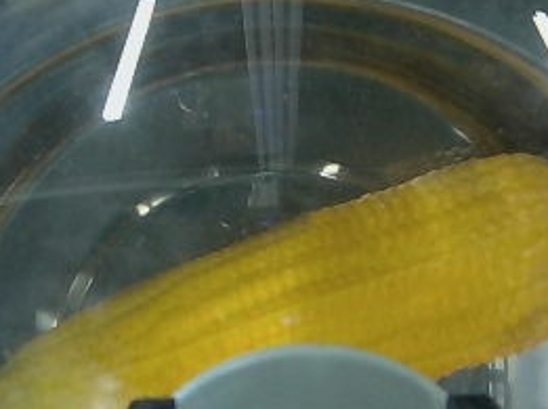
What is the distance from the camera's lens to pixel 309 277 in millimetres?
246

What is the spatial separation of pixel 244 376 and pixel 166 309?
95 mm

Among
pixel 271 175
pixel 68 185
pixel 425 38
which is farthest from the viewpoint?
pixel 271 175

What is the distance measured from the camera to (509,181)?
0.25m

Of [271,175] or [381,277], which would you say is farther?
[271,175]

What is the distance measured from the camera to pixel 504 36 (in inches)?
8.63

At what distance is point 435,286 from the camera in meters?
0.24

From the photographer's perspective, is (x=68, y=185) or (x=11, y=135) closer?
(x=11, y=135)

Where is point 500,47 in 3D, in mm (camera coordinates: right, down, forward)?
(52, -36, 223)

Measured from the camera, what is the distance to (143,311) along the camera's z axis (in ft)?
0.83

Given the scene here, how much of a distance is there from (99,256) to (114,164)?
27mm

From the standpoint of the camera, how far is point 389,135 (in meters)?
0.28

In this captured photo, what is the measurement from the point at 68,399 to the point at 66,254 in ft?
0.13

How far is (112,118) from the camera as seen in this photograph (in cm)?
25.4

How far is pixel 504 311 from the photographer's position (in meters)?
0.24

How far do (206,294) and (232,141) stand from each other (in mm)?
47

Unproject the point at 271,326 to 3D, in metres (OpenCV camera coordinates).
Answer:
(-0.001, 0.030, 0.244)

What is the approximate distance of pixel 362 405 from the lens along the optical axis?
155 millimetres

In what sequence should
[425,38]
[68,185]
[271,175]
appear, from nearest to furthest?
[425,38] → [68,185] → [271,175]

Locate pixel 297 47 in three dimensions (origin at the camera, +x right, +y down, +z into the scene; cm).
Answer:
(0.6, -4.0, 24.6)

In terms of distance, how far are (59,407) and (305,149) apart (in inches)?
3.78

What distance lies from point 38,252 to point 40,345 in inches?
0.95
